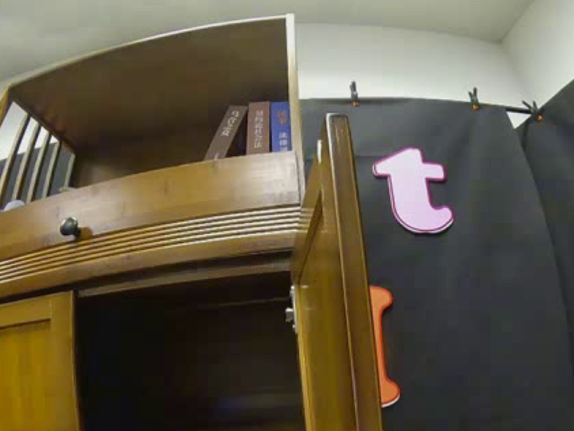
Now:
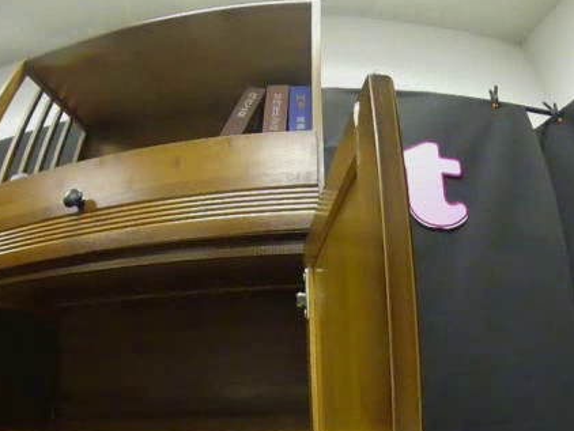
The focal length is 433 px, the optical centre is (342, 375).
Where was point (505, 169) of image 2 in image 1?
[488, 170]
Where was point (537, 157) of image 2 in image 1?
[519, 156]
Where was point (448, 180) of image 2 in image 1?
[432, 184]
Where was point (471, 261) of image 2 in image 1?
[459, 263]
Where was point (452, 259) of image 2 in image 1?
[440, 262]
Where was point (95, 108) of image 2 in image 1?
[84, 130]
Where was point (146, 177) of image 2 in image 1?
[137, 203]
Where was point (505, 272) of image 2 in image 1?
[493, 273]
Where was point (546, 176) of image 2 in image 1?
[528, 175]
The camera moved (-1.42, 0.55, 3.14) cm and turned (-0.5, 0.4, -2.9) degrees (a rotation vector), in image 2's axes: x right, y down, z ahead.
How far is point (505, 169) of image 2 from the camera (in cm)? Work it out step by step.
In image 1: (488, 170)
Lens distortion: too large to triangulate
Estimated depth ≈ 104.5 cm
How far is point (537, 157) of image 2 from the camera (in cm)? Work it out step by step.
In image 1: (519, 156)
Lens distortion: too large to triangulate
Estimated depth ≈ 105.6 cm
